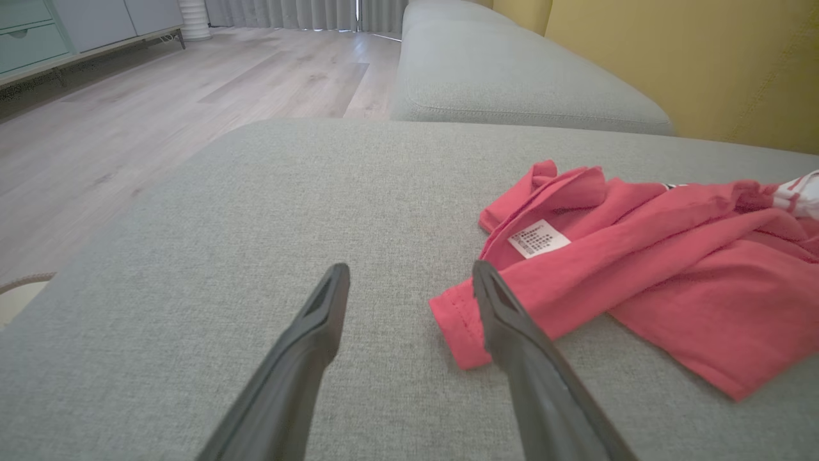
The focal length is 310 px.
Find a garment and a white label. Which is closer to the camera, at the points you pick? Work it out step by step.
Garment: pixel (689, 260), depth: about 15.6 cm
White label: pixel (539, 239), depth: about 18.0 cm
Comparison: 15.6 < 18.0
Answer: garment
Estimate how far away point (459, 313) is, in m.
0.156
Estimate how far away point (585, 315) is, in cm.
16.0
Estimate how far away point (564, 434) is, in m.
0.057
